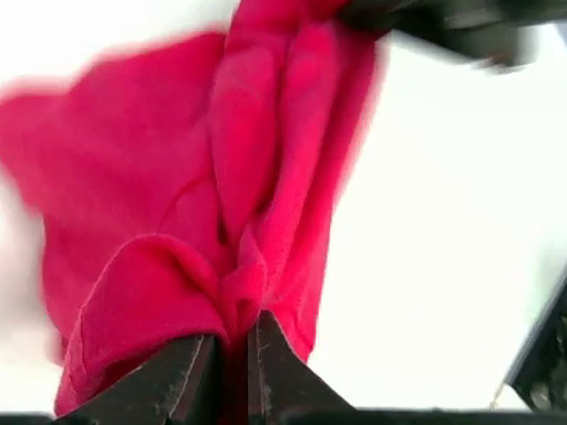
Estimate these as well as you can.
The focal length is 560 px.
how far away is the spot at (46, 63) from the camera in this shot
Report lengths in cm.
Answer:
35.7
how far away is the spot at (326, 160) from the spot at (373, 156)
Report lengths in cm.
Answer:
27.5
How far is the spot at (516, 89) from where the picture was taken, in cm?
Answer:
60.4
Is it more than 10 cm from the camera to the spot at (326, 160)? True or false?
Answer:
True.
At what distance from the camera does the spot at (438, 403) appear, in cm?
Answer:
51.2
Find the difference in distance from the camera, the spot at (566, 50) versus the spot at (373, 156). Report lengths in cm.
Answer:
16.0
